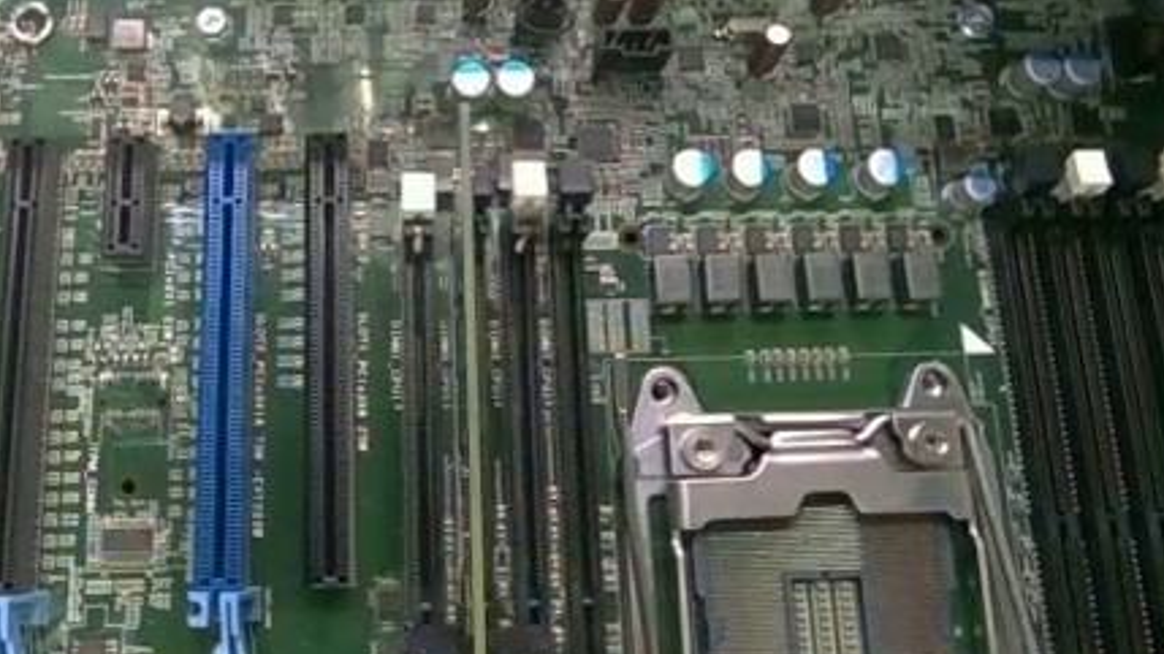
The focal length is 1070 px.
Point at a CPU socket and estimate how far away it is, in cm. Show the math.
Pixel: (826, 625)
Edges: (628, 602), (1021, 597)
Apparent size = √((1021 − 628)² + (602 − 597)²) = 393 px
Real size ≈ 7.6 cm
Depth = focal length × real size ÷ apparent size = 1070 × 7.6 ÷ 393 = 20.7 cm
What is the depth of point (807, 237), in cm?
22.6
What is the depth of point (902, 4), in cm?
24.2
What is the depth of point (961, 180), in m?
0.226
